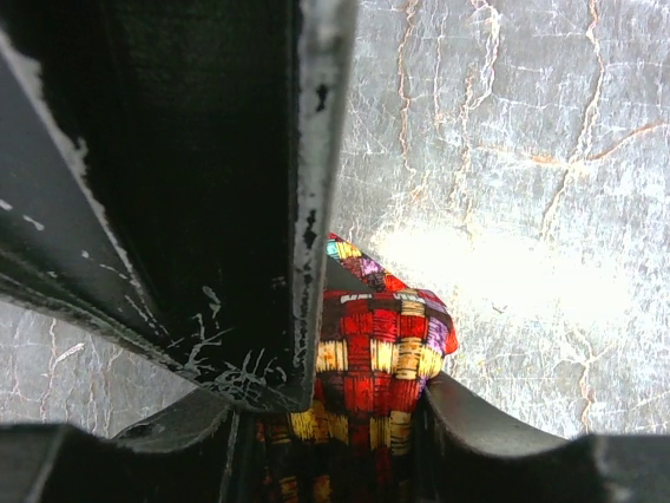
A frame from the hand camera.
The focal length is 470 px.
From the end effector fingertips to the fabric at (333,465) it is 52 mm.
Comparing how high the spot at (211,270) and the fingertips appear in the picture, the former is higher.
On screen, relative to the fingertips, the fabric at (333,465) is lower.
